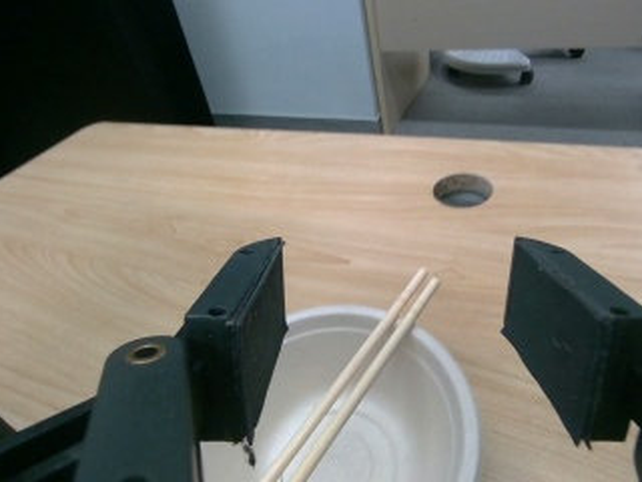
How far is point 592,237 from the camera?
28.7 cm

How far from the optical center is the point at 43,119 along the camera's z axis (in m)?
1.457

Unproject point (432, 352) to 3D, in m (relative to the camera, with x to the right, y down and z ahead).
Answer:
(0.052, 0.052, 0.200)

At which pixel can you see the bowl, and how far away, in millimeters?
[408,402], 217 millimeters

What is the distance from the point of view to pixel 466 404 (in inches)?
7.01

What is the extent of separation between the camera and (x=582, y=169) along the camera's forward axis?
1.131 feet

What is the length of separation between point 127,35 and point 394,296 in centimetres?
150.3

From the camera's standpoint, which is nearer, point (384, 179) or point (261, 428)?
point (261, 428)

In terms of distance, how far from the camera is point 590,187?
1.069 ft

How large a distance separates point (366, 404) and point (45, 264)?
325 mm

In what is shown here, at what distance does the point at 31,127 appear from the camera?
1434mm

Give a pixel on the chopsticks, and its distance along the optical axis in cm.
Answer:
[364,376], 19.2 cm

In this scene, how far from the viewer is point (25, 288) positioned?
1.265 feet

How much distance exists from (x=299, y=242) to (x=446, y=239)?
11.5 centimetres

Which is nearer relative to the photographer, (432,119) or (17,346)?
(17,346)

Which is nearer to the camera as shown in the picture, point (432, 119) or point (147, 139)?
point (147, 139)

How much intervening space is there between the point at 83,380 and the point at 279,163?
0.849 ft

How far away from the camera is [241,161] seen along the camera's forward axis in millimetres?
475

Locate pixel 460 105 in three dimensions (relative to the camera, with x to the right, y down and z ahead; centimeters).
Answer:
(56.6, -54.8, 171.8)
